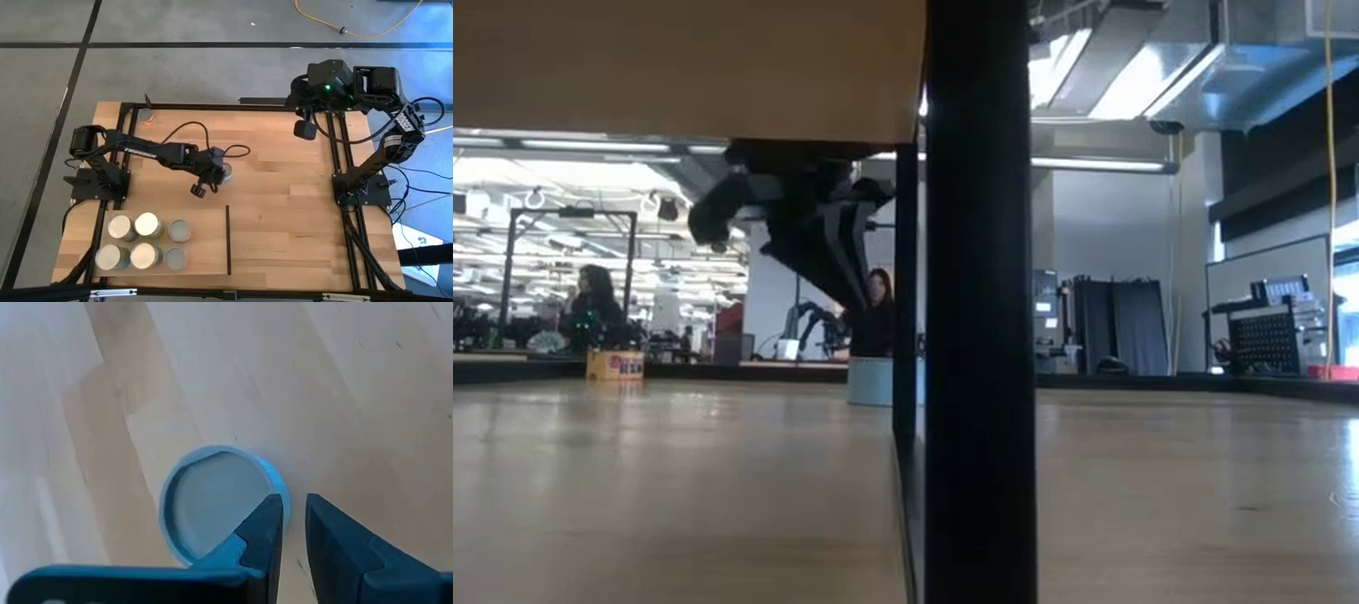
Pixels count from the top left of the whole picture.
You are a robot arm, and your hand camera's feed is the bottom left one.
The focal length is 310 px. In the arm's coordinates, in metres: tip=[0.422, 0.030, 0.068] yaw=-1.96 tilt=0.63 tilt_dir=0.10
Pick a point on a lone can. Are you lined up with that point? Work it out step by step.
Lone can: pixel (217, 505)
Spot straight below the gripper: (322, 509)
Error right in the picture ≈ -0.048 m
Error up in the picture ≈ 0.002 m
Picture right, in the arm's axes = (cos(yaw), sin(yaw)) = (cos(-1.96), sin(-1.96)) = (-0.379, -0.925)
Picture up, in the arm's axes = (-sin(yaw), cos(yaw)) = (0.925, -0.379)
Move = error right × picture right + error up × picture up = -0.048 × (-0.379, -0.925) + 0.002 × (0.925, -0.379) = (0.020, 0.044) m
Goal = tip + move = (0.422, 0.030) + (0.020, 0.044) = (0.442, 0.074) m
Length of the move = √(0.020² + 0.044²) = 0.048 m
Lined up (within 0.02 m)? 0.048 ≥ 0.02, so no
